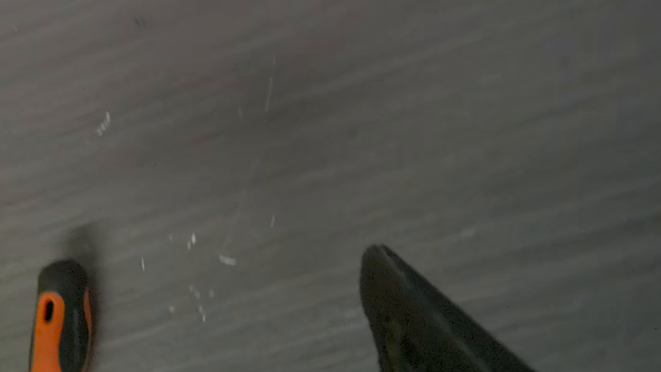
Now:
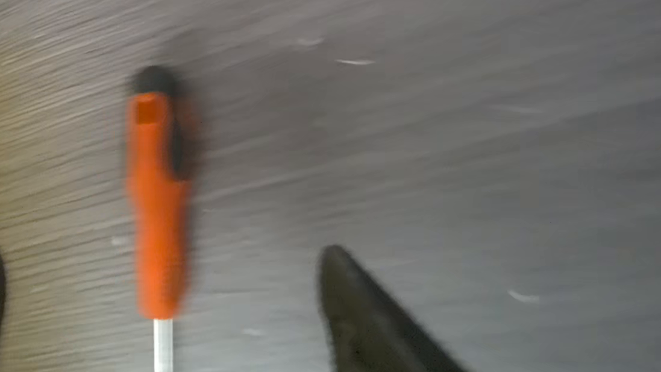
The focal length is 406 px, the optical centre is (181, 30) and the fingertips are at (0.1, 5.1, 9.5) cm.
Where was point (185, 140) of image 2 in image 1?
[85, 332]
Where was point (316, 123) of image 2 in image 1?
[195, 317]
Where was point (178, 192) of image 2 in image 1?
out of view
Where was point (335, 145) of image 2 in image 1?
[210, 338]
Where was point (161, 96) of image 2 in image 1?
[63, 299]
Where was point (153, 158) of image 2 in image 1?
[53, 357]
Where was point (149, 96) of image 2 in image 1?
[54, 296]
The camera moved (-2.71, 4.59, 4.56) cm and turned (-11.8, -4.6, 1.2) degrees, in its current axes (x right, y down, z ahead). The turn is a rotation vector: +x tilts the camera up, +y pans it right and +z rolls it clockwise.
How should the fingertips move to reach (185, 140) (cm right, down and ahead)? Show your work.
Same point in image 1: (85, 332)
Lens distortion: small, but non-square pixels can throw off triangulation
Depth ≈ 16.8 cm
Right of the camera ≈ 0.2 cm
Down from the camera ≈ 4.3 cm
Offset = (right, down, depth) − fingertips = (0.2, 4.3, 16.8) − (0.1, 5.1, 9.5) = (0.1, -0.8, 7.3) cm
Would the fingertips close on that exact spot? no
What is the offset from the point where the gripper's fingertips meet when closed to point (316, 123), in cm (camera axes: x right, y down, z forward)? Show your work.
Same point in image 1: (195, 317)
Lens distortion: small
With the camera's turn undone = (195, 317) rotated by (11.8, 4.6, -1.2) degrees = (229, 207)
Disparity in x = 229 − 316 = -87 px
Pixels from centre = 229 − 181 = 48 px
Depth = (focal length × move right − pixels from centre × move ahead) ÷ disparity = (406 × (-2.71) − 48 × 4.56) ÷ (-87) = (-1100.26 − 218.88) ÷ (-87) = -1319.14 ÷ (-87) = 15.2 cm
Right of the camera ≈ 5.1 cm
Down from the camera ≈ 3.3 cm
Offset = (right, down, depth) − fingertips = (5.1, 3.3, 15.2) − (0.1, 5.1, 9.5) = (5.0, -1.8, 5.7) cm
Would the fingertips close on that exact spot? no
